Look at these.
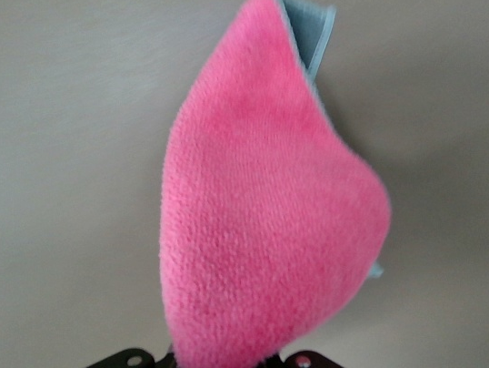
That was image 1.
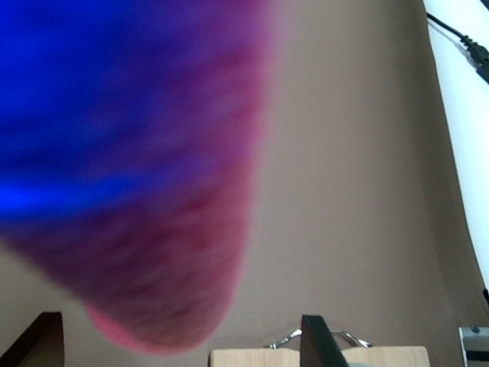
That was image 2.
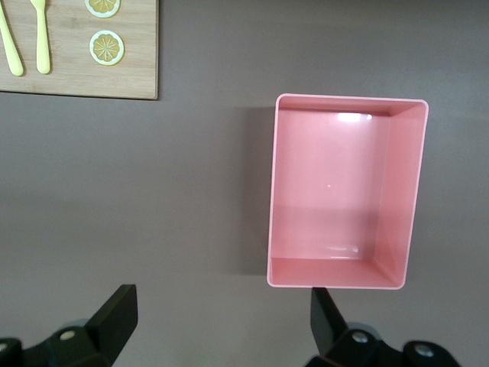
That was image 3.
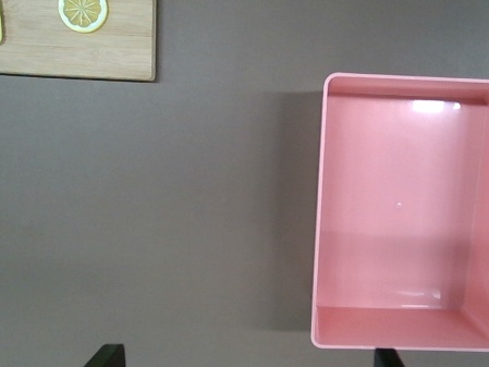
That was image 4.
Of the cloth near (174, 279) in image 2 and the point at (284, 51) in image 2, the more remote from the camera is the point at (284, 51) in image 2.
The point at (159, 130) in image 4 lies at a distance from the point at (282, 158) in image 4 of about 16.6 cm.
